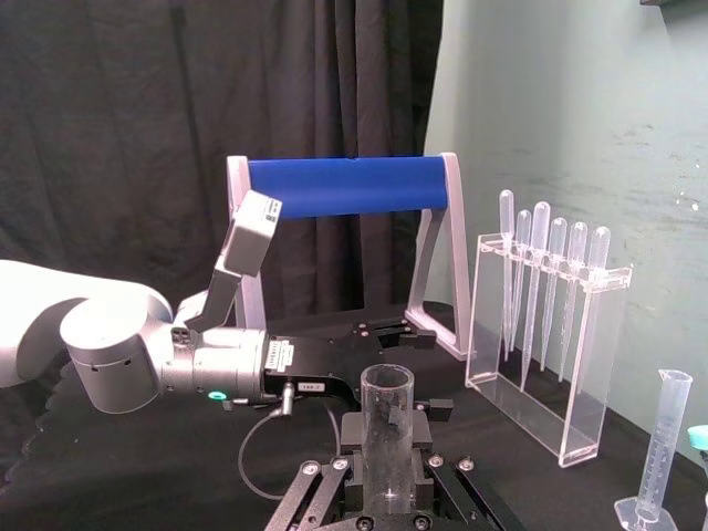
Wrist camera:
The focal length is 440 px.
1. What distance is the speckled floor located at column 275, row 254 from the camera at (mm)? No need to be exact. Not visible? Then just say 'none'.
none
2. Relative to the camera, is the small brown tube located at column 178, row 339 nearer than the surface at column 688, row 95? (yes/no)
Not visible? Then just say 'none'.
none
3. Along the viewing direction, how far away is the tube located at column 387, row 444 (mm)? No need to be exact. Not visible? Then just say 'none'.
142 mm
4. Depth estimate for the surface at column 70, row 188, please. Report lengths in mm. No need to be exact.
1080 mm
